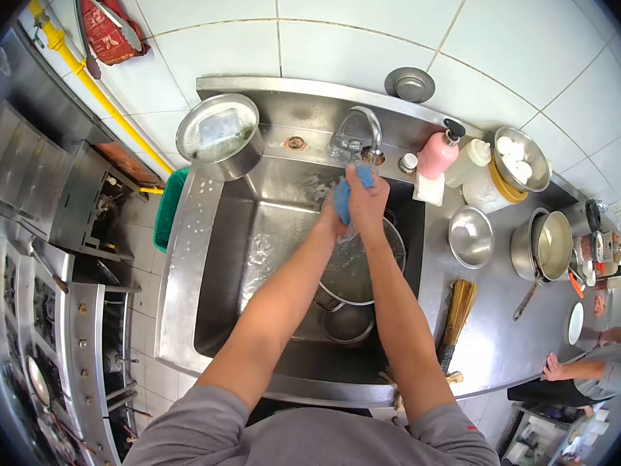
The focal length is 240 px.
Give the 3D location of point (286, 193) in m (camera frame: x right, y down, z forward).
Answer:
(-0.089, -0.146, 0.879)

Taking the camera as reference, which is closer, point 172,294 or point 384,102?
point 384,102

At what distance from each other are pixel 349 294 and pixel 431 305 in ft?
0.72

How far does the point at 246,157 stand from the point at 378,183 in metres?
0.31

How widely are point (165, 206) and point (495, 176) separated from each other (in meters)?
1.20

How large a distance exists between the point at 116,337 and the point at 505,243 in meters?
2.04

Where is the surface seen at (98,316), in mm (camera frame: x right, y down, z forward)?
(-1058, 409, 774)

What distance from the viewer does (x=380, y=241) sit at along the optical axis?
0.39 meters

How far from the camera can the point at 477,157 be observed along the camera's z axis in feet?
1.41

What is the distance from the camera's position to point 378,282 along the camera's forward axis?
37.9 centimetres

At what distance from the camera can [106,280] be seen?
1.04m

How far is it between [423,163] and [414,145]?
7.5 centimetres

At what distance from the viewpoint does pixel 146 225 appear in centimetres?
138.1

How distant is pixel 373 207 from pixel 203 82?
0.49 m

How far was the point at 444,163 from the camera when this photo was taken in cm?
49.0

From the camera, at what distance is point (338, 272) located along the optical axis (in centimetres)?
63.6

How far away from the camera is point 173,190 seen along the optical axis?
0.94 m

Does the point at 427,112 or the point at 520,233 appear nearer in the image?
the point at 427,112

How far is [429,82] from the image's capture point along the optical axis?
1.236 feet

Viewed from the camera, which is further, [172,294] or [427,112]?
[172,294]

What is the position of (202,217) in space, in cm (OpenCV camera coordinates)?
(-26.1, -3.9, 53.7)
